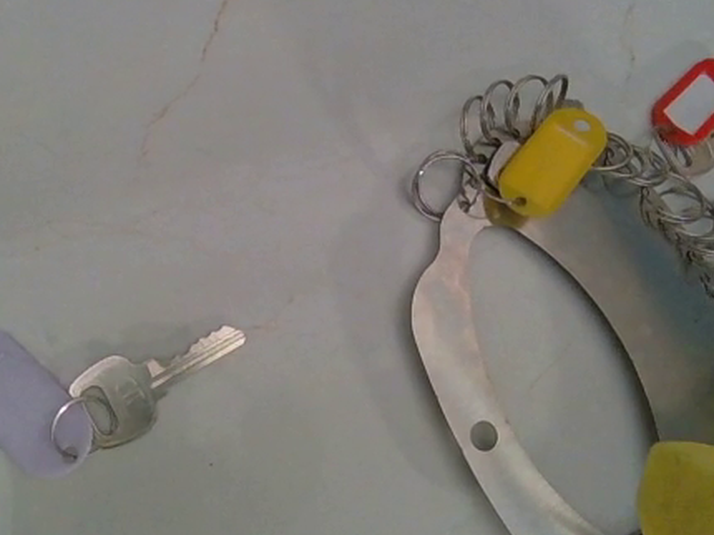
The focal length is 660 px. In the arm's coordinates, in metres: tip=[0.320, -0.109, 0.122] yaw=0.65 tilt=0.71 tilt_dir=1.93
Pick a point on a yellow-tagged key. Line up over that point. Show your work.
Yellow-tagged key: pixel (552, 158)
Where the gripper would land: (224, 431)
Error right in the picture ≈ 0.105 m
Error up in the picture ≈ 0.085 m
Picture right, in the arm's axes = (cos(yaw), sin(yaw)) = (cos(0.65), sin(0.65)) = (0.796, 0.605)
Picture up, in the arm's axes = (-sin(yaw), cos(yaw)) = (-0.605, 0.796)
Move = error right × picture right + error up × picture up = 0.105 × (0.796, 0.605) + 0.085 × (-0.605, 0.796) = (0.032, 0.131) m
Target = tip + move = (0.320, -0.109) + (0.032, 0.131) = (0.352, 0.022) m
Length of the move = √(0.032² + 0.131²) = 0.135 m
Lined up before the move (within 0.02 m)? 0.135 ≥ 0.02, so no
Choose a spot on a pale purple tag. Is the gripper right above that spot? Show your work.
Pale purple tag: pixel (17, 397)
Where the gripper would land: (224, 431)
Error right in the picture ≈ -0.059 m
Error up in the picture ≈ 0.010 m
Picture right, in the arm's axes = (cos(yaw), sin(yaw)) = (cos(0.65), sin(0.65)) = (0.796, 0.605)
Picture up, in the arm's axes = (-sin(yaw), cos(yaw)) = (-0.605, 0.796)
Move = error right × picture right + error up × picture up = -0.059 × (0.796, 0.605) + 0.010 × (-0.605, 0.796) = (-0.053, -0.028) m
Target = tip + move = (0.320, -0.109) + (-0.053, -0.028) = (0.267, -0.137) m
Length of the move = √((-0.053)² + (-0.028)²) = 0.060 m
Lined up (within 0.02 m)? 0.060 ≥ 0.02, so no
